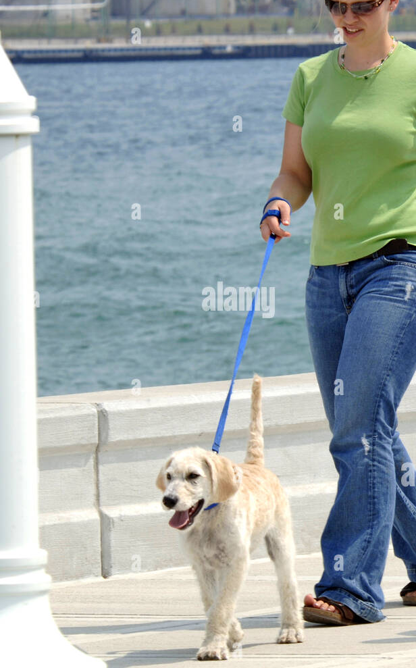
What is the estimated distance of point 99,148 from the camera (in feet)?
224

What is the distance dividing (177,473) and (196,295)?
30.1 m

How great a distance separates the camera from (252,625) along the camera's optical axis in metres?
5.56

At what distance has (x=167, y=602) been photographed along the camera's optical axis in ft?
19.6

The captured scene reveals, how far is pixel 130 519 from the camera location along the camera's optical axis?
642cm

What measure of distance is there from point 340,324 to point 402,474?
598mm

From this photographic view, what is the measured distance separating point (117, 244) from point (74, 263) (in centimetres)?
240

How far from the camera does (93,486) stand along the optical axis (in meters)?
6.39

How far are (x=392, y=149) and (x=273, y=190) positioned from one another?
0.50 meters

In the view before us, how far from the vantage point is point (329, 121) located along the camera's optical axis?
533cm

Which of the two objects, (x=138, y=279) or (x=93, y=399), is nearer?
(x=93, y=399)

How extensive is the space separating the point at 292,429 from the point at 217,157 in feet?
182

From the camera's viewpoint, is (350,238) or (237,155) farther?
(237,155)

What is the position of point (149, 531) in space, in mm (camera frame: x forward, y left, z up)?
(6472, 239, -808)

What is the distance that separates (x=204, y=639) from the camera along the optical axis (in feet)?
16.2

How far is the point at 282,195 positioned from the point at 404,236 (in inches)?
18.4

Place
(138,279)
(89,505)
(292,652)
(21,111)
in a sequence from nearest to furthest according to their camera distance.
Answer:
(21,111) → (292,652) → (89,505) → (138,279)

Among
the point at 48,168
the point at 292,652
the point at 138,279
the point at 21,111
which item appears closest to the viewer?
the point at 21,111

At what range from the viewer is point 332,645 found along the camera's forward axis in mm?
5034

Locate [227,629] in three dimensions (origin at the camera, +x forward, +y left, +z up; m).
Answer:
(4.97, -0.06, -0.93)

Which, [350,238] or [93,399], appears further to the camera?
[93,399]

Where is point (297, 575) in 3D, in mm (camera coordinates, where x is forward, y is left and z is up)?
(6359, -360, -972)

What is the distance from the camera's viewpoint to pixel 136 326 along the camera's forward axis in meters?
32.1
